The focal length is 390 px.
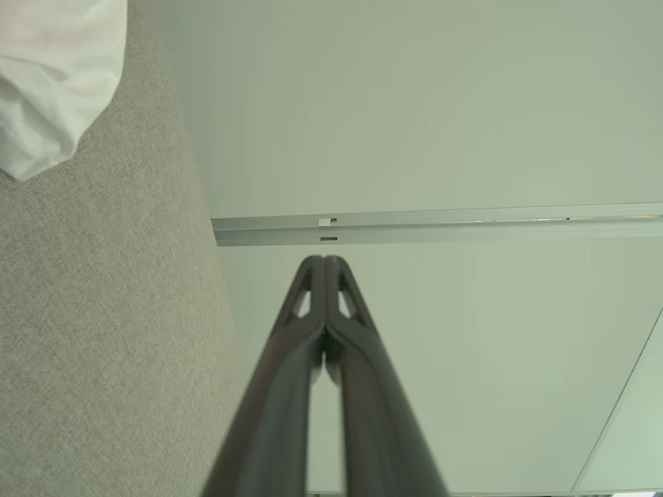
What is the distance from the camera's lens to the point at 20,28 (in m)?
0.128

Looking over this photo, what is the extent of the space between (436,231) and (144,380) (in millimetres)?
628

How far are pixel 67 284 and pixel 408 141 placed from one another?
592mm

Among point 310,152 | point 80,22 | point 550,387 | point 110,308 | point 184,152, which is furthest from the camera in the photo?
point 550,387

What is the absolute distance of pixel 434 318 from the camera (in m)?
0.895

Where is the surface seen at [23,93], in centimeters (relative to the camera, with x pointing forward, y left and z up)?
(13.3, 11.5, 5.8)

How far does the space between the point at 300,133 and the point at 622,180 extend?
58.3 cm

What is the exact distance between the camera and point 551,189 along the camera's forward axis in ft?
2.361

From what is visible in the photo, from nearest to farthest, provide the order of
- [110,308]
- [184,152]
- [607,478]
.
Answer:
[110,308], [184,152], [607,478]

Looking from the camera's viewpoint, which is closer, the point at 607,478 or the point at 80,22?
the point at 80,22

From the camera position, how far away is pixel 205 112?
64.9 cm

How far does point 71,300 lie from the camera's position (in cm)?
19.2

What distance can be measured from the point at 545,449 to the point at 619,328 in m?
0.453

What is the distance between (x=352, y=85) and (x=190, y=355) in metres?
0.489

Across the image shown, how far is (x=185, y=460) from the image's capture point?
0.322 metres

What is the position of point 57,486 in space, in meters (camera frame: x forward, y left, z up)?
(0.179, 0.137, -0.119)

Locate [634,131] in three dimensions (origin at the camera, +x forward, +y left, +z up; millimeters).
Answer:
(661, -511, 197)

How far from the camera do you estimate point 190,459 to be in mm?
335

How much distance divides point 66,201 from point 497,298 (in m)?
0.847

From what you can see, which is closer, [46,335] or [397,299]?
[46,335]

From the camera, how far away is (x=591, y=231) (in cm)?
76.8

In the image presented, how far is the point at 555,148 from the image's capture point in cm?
67.9
